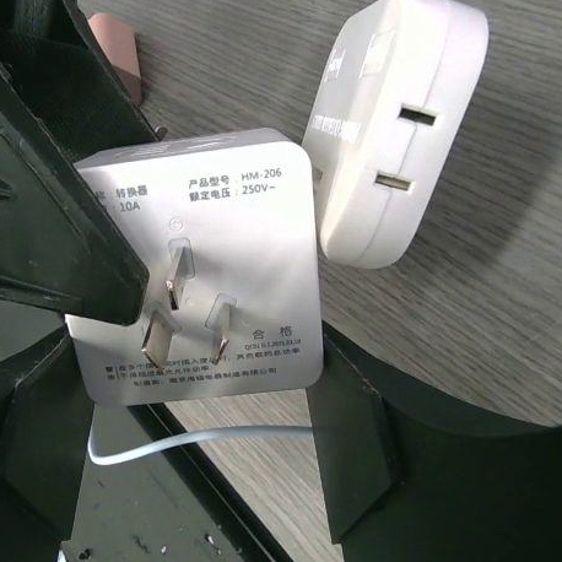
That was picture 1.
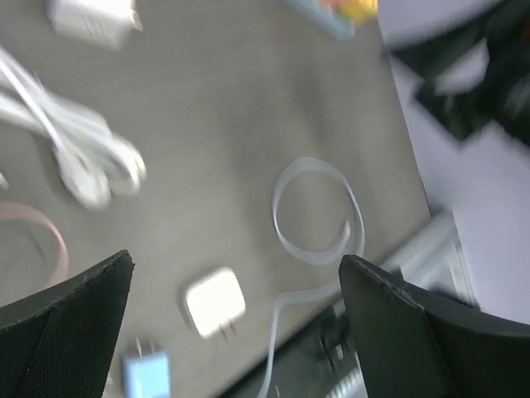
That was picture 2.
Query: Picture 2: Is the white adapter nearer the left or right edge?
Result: Left
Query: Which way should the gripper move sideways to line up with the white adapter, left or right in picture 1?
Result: Right
